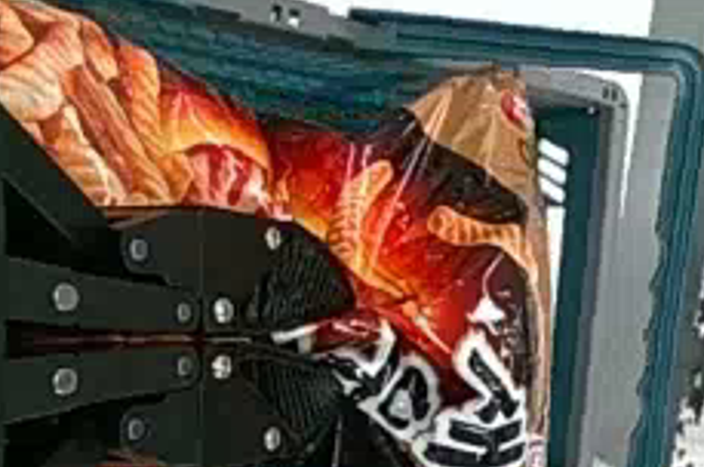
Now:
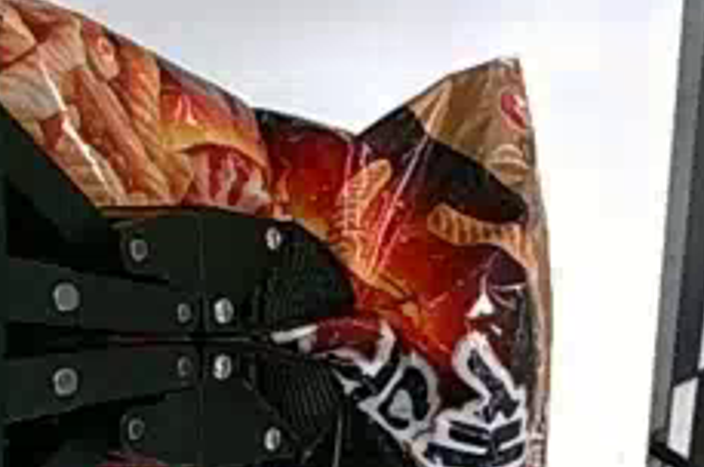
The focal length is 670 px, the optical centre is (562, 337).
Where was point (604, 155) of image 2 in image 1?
out of view
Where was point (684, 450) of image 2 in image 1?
out of view
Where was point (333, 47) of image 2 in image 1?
out of view
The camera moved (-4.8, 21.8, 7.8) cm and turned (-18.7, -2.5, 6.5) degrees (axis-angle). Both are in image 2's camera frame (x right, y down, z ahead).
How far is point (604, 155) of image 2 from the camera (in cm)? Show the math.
Match in image 1: out of view, so can't triangulate
Depth ~ 49.5 cm
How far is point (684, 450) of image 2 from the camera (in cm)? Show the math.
Match in image 1: out of view, so can't triangulate
Depth ~ 212.0 cm
